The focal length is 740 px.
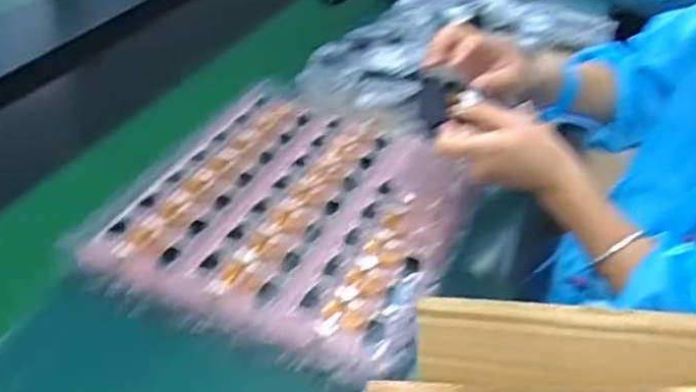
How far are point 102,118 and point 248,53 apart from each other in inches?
11.66

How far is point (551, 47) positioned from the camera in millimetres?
1085

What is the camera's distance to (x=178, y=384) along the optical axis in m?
0.563

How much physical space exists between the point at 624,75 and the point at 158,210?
0.528 m

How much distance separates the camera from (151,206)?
673 millimetres

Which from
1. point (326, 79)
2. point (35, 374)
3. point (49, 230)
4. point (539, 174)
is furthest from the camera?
point (326, 79)

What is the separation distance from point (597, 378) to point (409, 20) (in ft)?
2.739

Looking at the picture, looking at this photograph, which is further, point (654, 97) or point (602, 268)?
point (654, 97)

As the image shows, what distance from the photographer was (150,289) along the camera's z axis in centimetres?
58.8

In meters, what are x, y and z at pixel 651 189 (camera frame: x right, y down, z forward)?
(0.308, -0.006, 0.770)

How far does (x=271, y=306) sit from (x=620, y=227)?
0.315 meters

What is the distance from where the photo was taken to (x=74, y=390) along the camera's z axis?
52.5 cm

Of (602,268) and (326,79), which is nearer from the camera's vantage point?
(602,268)

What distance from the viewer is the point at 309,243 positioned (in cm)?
65.7

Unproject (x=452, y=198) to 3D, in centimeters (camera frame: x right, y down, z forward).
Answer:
(10.3, 0.2, 73.9)

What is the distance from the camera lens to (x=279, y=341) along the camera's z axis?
57.0 cm

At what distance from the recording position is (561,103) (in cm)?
84.2

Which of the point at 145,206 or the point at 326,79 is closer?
the point at 145,206

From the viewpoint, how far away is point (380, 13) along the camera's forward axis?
114.1 cm

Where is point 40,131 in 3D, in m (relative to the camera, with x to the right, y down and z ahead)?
(-0.464, -0.097, 1.098)

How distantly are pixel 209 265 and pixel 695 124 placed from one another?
0.491 metres

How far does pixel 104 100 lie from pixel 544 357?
107.1cm

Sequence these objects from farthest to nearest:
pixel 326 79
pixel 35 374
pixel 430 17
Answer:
pixel 430 17 > pixel 326 79 > pixel 35 374
